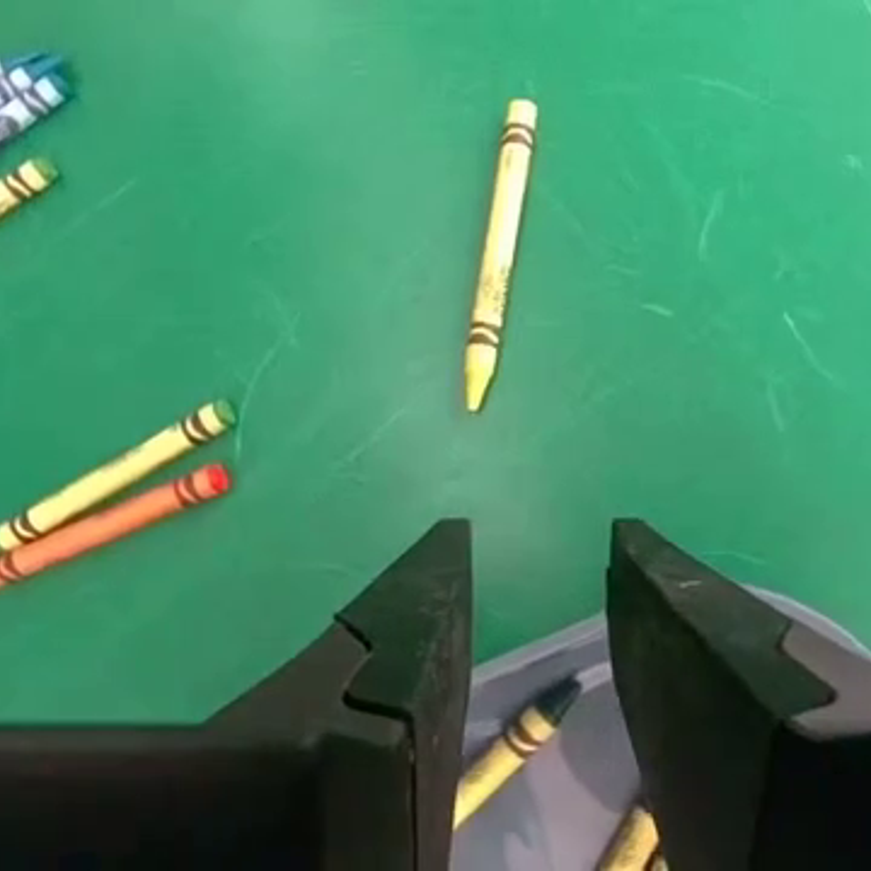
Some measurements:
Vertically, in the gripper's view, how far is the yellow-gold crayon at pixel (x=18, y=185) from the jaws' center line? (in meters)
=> Up by 0.041 m
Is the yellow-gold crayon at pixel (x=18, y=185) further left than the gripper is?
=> Yes
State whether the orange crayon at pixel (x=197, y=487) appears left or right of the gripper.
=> Left
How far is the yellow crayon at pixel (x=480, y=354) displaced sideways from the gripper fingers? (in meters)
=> Left by 0.010 m
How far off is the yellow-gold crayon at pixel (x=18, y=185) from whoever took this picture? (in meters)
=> 0.253 m
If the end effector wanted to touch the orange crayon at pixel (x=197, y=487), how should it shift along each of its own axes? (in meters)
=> Left by 0.091 m; down by 0.039 m; forward by 0.110 m
